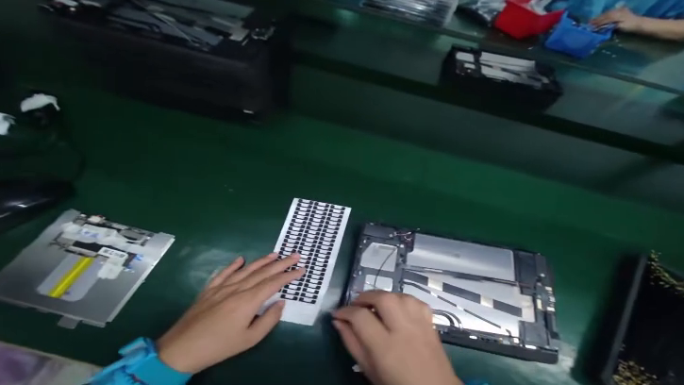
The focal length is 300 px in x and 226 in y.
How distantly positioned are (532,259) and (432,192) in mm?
176

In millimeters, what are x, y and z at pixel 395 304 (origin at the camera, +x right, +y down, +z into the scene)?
(58, 162, 306)

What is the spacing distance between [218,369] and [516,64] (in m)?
0.85

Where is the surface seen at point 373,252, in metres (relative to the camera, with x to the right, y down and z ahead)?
(0.036, 0.094, 0.337)

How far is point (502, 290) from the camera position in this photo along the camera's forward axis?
33.7 centimetres

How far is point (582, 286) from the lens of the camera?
38.9 cm

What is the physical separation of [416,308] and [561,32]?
0.93 meters

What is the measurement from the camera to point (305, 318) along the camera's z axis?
28.2cm

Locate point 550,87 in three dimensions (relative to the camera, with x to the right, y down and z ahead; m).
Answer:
(0.412, -0.270, 0.644)

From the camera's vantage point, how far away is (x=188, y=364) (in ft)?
0.68

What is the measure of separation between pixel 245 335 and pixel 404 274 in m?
0.18

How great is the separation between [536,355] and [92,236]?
1.679 ft

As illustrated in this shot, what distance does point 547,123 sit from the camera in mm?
603

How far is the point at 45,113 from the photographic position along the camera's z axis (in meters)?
0.40

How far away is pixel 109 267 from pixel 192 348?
0.16 metres

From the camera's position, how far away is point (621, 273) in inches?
16.00

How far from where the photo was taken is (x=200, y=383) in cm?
23.0

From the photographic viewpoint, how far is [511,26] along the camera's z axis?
784mm
